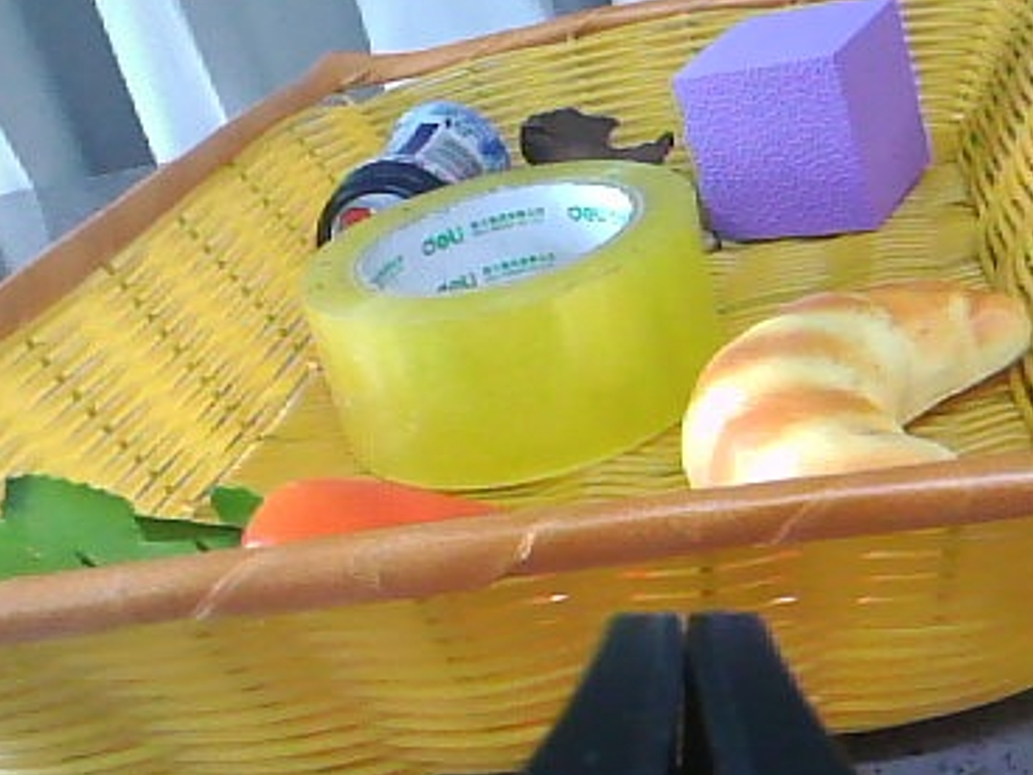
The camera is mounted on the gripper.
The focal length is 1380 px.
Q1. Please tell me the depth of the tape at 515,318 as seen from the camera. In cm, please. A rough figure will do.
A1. Approximately 34 centimetres

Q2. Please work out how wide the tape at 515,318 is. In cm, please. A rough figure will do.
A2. Approximately 11 centimetres

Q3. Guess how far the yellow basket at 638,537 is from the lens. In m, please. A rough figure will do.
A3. Approximately 0.19 metres

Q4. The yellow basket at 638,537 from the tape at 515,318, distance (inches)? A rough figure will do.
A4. Approximately 6 inches

